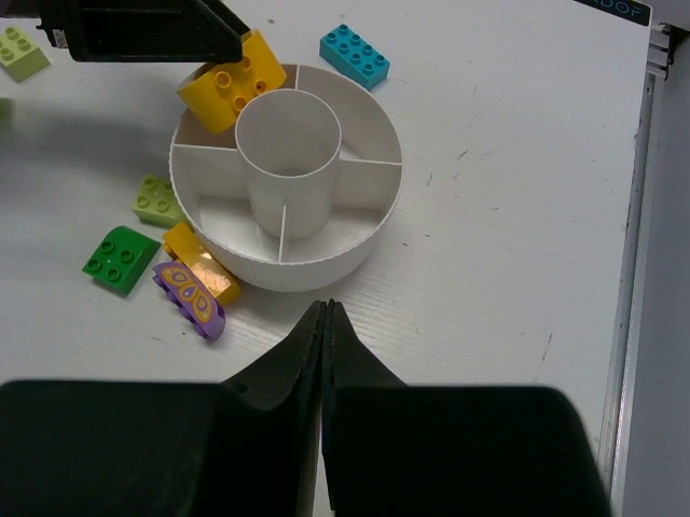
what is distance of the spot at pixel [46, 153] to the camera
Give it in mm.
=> About 353 millimetres.
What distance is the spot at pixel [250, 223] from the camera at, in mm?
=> 318 millimetres.
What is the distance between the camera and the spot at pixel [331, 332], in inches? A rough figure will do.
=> It's roughly 4 inches from the lens.
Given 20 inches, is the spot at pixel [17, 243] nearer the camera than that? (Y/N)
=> Y.
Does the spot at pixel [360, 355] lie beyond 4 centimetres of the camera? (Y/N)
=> Y.
